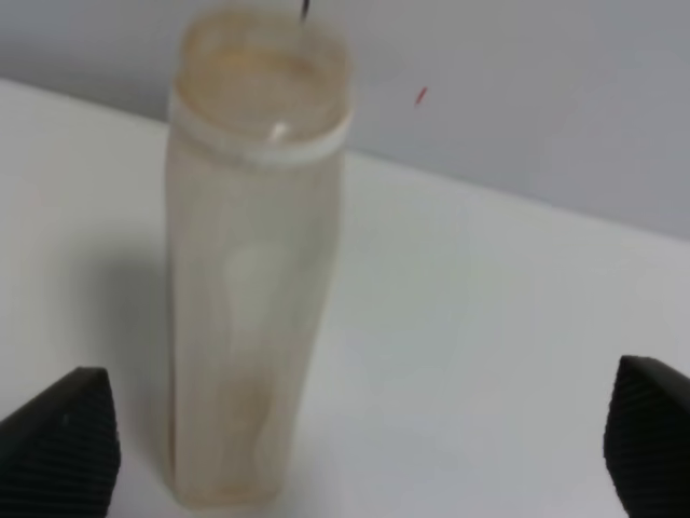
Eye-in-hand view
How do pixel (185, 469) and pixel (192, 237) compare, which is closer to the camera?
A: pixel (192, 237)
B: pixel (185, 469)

B

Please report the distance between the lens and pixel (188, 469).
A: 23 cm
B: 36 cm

A

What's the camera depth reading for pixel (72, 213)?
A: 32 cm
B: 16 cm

A

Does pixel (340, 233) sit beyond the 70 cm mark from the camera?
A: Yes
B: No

B

